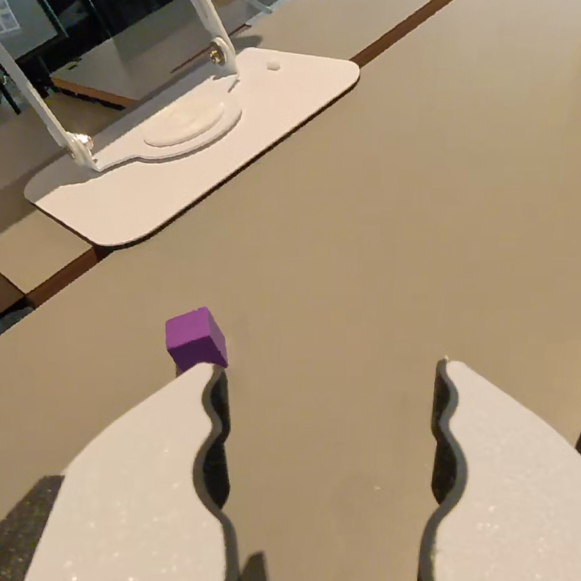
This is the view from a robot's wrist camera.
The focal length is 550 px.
1. Estimate the distance from the camera to point (368,368).
22.4 cm
2. Camera distance of the small purple cube at (195,337)?
24.0 cm
3. Taking 19 cm as the threshold, is the grey table at (389,199) beyond it from the camera? Return a boolean.
true
4. how far between the grey table at (389,199) and the small purple cube at (195,337)
13.4 cm
5. Give an estimate of the distance between point (20,558) and point (429,334).
18.3 cm
